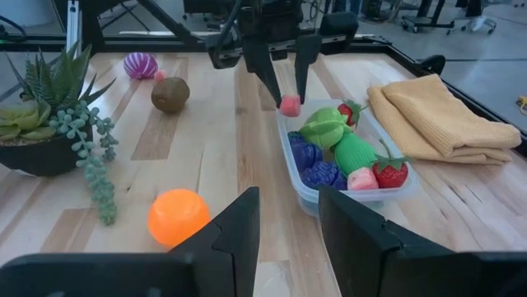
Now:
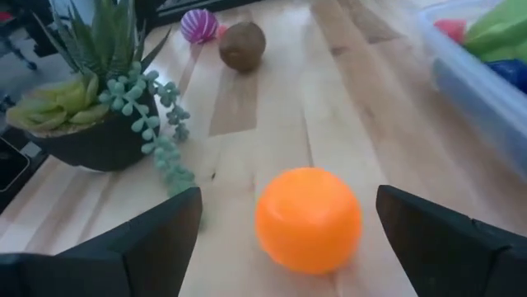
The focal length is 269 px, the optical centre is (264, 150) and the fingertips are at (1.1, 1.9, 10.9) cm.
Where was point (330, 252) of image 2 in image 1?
[185, 234]
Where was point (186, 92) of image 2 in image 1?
[119, 119]
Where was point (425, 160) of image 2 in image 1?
[263, 194]
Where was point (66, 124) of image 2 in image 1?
[18, 138]
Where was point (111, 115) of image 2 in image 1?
[57, 136]
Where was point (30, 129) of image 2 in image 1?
out of view
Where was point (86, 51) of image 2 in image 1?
[45, 88]
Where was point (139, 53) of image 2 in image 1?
[87, 93]
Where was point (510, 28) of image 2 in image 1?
[316, 126]
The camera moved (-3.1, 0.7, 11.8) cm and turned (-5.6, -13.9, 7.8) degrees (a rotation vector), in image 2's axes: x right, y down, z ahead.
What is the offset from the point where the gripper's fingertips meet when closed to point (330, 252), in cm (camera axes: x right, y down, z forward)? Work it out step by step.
Match in image 1: (185, 234)
Lens distortion: small
With the camera's turn undone = (185, 234) rotated by (5.6, 13.9, -7.8) degrees = (263, 208)
Shift in x = 263 - 330 = -67 px
Pixels from centre = 263 - 264 = -1 px
Depth = (focal length * move right - pixels from centre * move ahead) / shift = (269 * (-3.1) - (-1) * 11.8) / (-67) = (-833.9 - (-11.8)) / (-67) = -822.1 / (-67) = 12.3 cm
Right of the camera = (x - centre x) * depth / focal length = (330 - 264) * 12.3 / 269 = 3.0 cm
Down from the camera = (y - centre y) * depth / focal length = (252 - 150) * 12.3 / 269 = 4.7 cm
Offset = (right, down, depth) - fingertips = (3.0, 4.7, 12.3) - (1.1, 1.9, 10.9) = (1.9, 2.8, 1.4) cm
Between the fingers? no
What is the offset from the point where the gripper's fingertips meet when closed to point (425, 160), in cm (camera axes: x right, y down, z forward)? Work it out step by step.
Match in image 1: (263, 194)
Lens distortion: small
With the camera's turn undone = (263, 194) rotated by (5.6, 13.9, -7.8) degrees = (333, 163)
Shift in x = 333 - 425 = -92 px
Pixels from centre = 333 - 264 = 69 px
Depth = (focal length * move right - pixels from centre * move ahead) / shift = (269 * (-3.1) - 69 * 11.8) / (-92) = (-833.9 - 814.2) / (-92) = -1648.1 / (-92) = 17.9 cm
Right of the camera = (x - centre x) * depth / focal length = (425 - 264) * 17.9 / 269 = 10.7 cm
Down from the camera = (y - centre y) * depth / focal length = (160 - 150) * 17.9 / 269 = 0.7 cm
Offset = (right, down, depth) - fingertips = (10.7, 0.7, 17.9) - (1.1, 1.9, 10.9) = (9.6, -1.2, 7.0) cm
Between the fingers? no
